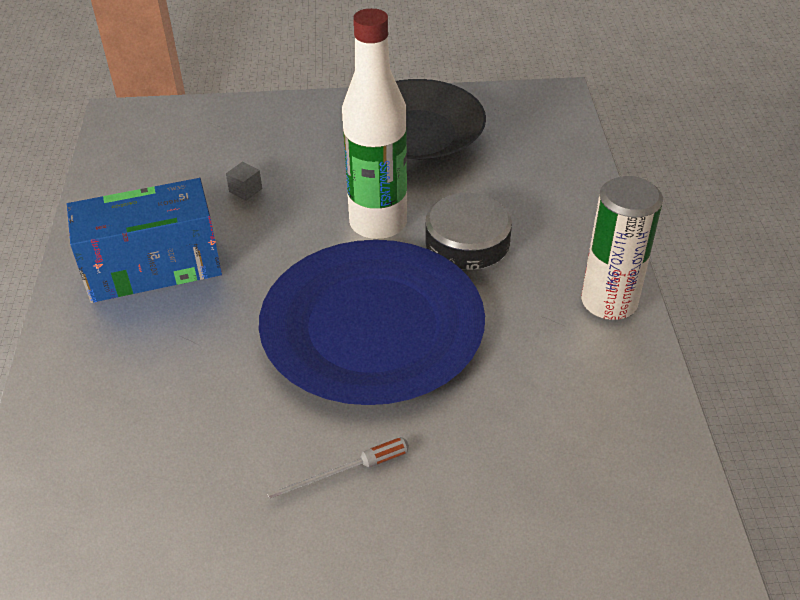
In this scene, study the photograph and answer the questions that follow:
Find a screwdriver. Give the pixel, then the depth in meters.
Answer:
(366, 459), 0.767 meters

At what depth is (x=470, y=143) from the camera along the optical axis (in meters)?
1.040

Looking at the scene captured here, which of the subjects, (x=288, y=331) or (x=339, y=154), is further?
(x=339, y=154)

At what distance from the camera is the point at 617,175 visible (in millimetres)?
1037

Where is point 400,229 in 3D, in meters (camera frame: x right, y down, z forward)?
(0.001, -0.072, 0.976)

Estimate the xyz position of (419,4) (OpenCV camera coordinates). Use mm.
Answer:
(58, -885, 2858)

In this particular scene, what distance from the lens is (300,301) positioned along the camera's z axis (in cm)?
89.7

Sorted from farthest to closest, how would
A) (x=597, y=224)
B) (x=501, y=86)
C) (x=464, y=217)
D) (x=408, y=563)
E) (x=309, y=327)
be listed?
(x=501, y=86)
(x=464, y=217)
(x=309, y=327)
(x=597, y=224)
(x=408, y=563)

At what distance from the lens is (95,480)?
0.771 m

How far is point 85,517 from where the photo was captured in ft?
2.452

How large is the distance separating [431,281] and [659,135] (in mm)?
1646

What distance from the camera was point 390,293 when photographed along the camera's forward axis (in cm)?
91.0

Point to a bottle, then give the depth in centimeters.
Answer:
(375, 134), 87.8 centimeters

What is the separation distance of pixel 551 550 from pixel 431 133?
53.3 centimetres

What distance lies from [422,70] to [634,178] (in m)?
1.866

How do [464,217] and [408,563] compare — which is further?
[464,217]

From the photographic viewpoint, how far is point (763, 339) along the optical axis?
6.254ft

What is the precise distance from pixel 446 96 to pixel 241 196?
0.277m

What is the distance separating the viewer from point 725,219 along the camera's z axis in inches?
85.07
